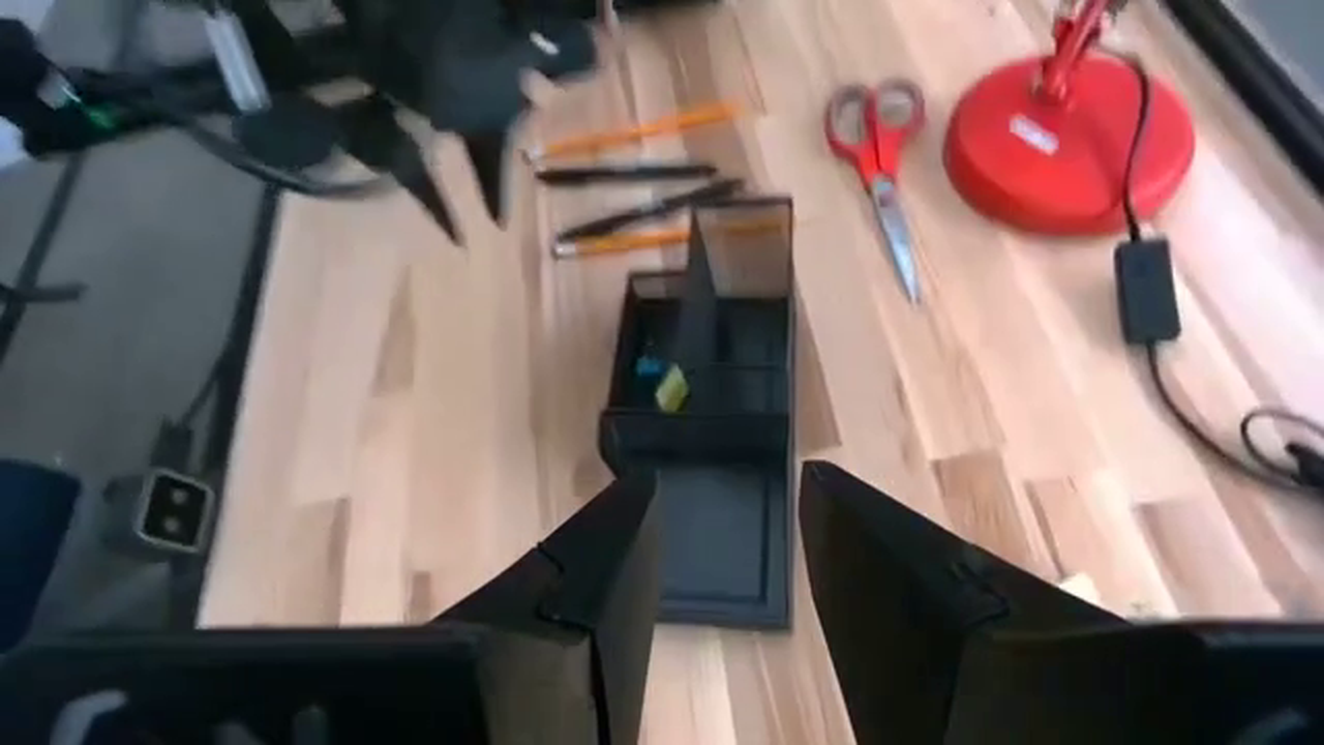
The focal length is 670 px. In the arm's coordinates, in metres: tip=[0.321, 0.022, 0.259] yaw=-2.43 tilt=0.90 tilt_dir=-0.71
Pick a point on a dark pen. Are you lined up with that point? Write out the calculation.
Dark pen: pixel (567, 236)
Where the gripper would land if lowered vertically: (797, 675)
Gap right in the picture ≈ -0.141 m
Gap up in the picture ≈ 0.299 m
Picture right, in the arm's axes = (cos(yaw), sin(yaw)) = (cos(-2.43), sin(-2.43)) = (-0.757, -0.653)
Picture up, in the arm's axes = (-sin(yaw), cos(yaw)) = (0.653, -0.757)
Move = gap right * picture right + gap up * picture up = -0.141 * (-0.757, -0.653) + 0.299 * (0.653, -0.757) = (0.302, -0.134) m
New position = tip + move = (0.321, 0.022) + (0.302, -0.134) = (0.623, -0.112) m
Distance to move = sqrt(0.302^2 + (-0.134)^2) = 0.330 m
Lined up (within 0.02 m)? 0.330 >= 0.02, so no
